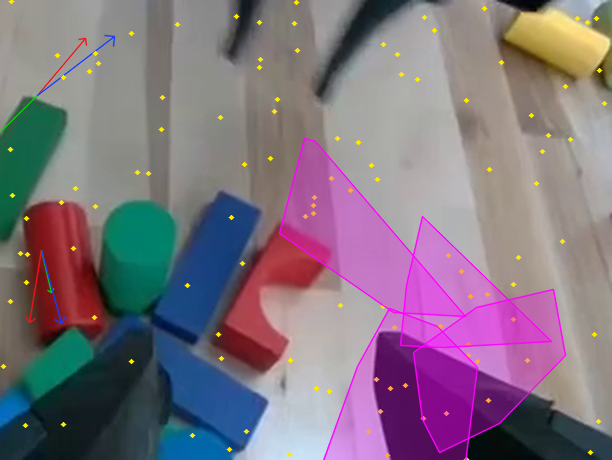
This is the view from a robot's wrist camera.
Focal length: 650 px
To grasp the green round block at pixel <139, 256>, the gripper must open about 1.1 inches.
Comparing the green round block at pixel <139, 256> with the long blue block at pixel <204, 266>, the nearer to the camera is the green round block.
